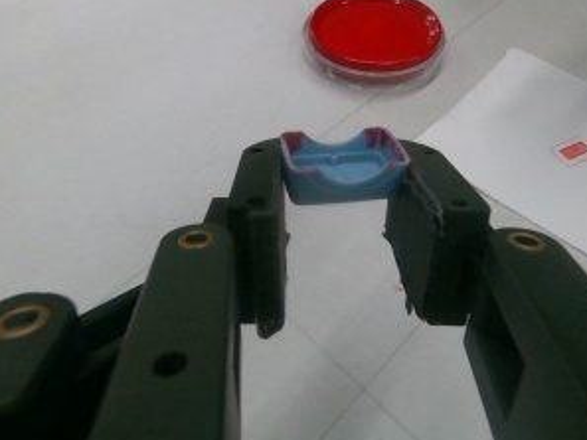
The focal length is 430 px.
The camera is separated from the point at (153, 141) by 0.214 m.
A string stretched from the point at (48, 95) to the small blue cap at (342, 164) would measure 0.214 m.
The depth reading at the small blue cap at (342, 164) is 0.086 m.
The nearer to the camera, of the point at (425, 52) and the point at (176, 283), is the point at (176, 283).
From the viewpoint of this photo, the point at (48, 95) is 0.235 m away.
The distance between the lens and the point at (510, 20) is 0.265 m.
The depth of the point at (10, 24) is 0.275 m.
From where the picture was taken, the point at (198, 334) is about 0.057 m away.
